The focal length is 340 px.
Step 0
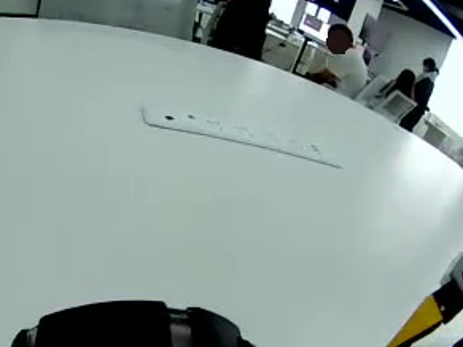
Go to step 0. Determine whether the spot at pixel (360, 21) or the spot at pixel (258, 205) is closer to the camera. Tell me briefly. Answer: The spot at pixel (258, 205) is closest.
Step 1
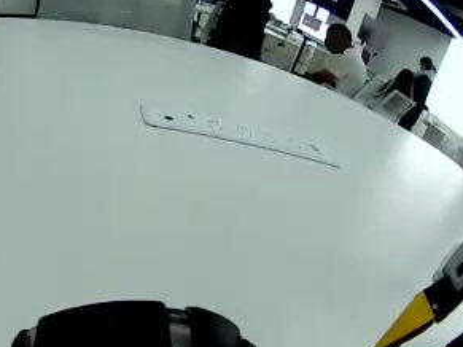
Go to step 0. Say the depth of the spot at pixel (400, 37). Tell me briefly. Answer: It's 526.6 centimeters away.
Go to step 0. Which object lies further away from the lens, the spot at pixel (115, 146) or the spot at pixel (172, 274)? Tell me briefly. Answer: The spot at pixel (115, 146), I'd say.
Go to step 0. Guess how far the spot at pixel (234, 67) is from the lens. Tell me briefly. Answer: About 82.7 centimeters.
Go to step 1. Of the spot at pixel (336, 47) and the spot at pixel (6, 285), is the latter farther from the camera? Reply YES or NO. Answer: NO
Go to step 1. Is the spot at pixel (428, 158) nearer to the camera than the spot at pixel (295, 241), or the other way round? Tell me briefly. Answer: The spot at pixel (295, 241) is closest.
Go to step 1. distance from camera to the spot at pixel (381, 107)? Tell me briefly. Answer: I'd estimate 344.0 centimeters.
